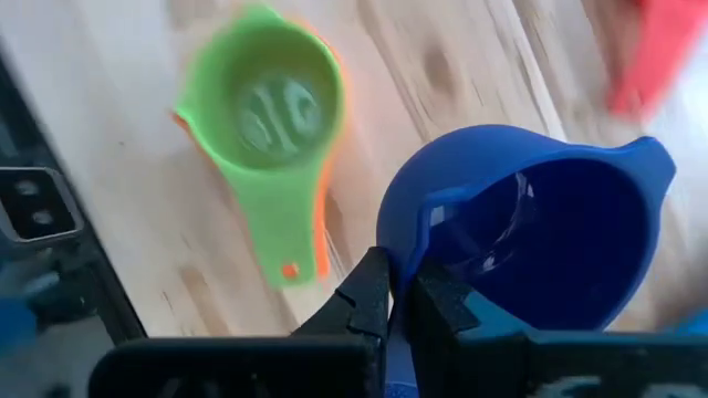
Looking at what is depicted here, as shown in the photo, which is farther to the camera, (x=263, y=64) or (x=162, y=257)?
(x=162, y=257)

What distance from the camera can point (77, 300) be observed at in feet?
0.766

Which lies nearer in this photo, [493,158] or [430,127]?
[493,158]

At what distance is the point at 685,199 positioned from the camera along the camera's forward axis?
25.3 cm

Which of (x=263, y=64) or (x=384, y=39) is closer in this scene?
(x=263, y=64)

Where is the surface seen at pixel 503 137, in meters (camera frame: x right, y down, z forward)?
(0.039, -0.017, 0.097)

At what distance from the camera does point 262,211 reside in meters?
0.184

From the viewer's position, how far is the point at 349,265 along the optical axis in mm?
243

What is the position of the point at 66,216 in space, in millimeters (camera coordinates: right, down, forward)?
(-177, 10, 213)

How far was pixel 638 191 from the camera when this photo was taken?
94 mm

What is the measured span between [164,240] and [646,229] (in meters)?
0.250

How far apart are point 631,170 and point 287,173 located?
0.140 m

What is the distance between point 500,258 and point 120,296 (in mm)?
238

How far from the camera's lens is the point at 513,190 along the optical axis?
0.135m

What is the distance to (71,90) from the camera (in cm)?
22.7

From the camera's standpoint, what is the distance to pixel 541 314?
0.410 feet

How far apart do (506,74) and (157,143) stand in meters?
0.236

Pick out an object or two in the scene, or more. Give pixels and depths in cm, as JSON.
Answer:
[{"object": "green cup", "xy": [267, 111], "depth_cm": 22.2}, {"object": "dark blue-purple measuring cup", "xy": [520, 243], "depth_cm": 13.9}]
